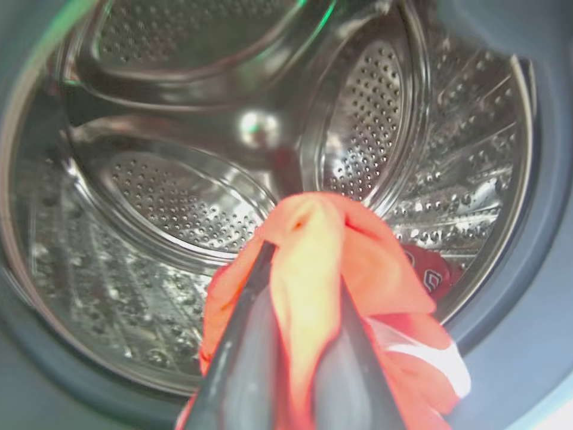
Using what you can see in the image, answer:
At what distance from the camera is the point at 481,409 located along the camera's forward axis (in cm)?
19.8

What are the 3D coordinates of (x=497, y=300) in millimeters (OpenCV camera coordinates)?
(169, 69, 227)

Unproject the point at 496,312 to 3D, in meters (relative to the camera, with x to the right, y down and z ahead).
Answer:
(0.166, 0.077, 0.223)

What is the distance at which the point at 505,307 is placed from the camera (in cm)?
21.8

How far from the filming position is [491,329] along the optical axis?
22.2cm

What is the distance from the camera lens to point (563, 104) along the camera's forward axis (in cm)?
14.6

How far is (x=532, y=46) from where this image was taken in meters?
0.126

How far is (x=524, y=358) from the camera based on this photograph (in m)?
0.193

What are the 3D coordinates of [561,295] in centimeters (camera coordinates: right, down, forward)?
(17.9, 5.3, 17.9)

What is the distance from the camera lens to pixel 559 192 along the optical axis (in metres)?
0.175

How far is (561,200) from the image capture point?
6.91 inches

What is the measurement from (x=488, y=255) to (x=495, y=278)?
0.025m

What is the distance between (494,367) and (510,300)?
0.051m

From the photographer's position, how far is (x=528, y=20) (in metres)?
0.114
